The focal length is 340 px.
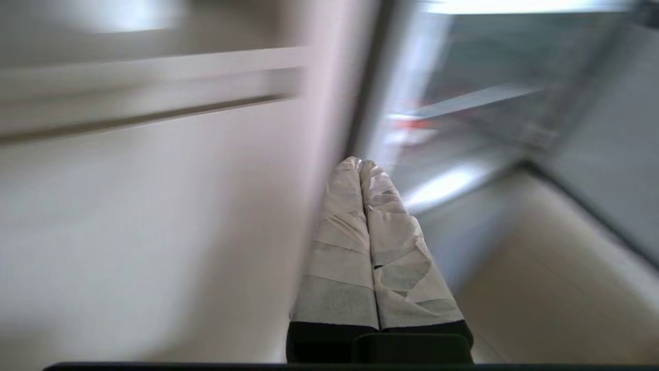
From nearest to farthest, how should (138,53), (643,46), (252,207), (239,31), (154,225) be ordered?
(138,53) → (239,31) → (154,225) → (252,207) → (643,46)

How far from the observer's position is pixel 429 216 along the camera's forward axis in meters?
0.643

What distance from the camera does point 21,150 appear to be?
0.703 ft

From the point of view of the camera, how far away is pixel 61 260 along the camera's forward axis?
277 mm

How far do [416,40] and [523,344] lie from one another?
141.3cm

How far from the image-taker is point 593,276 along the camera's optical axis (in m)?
1.553

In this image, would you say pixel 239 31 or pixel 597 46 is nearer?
pixel 239 31

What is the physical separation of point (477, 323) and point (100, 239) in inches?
55.45

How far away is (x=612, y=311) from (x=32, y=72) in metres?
1.976

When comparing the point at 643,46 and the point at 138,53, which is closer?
the point at 138,53

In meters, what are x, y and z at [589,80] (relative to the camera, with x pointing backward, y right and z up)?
(-0.650, 0.517, 0.214)

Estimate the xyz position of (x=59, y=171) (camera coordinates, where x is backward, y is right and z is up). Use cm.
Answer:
(-23.4, -18.2, 1.3)

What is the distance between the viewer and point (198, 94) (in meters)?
0.256

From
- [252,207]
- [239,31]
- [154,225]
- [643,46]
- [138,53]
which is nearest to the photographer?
[138,53]

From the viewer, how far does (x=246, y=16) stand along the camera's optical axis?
27.3 cm

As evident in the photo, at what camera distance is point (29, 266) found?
265mm

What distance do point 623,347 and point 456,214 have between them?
50.73 inches

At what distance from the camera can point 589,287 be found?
4.960ft

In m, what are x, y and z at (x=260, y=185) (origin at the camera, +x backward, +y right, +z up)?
(-0.357, -0.068, 0.005)

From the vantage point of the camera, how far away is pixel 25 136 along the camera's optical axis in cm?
21.0

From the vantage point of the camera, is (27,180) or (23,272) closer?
(27,180)

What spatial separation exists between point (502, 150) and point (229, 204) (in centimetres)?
63.8

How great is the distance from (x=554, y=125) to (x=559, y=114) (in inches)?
1.06
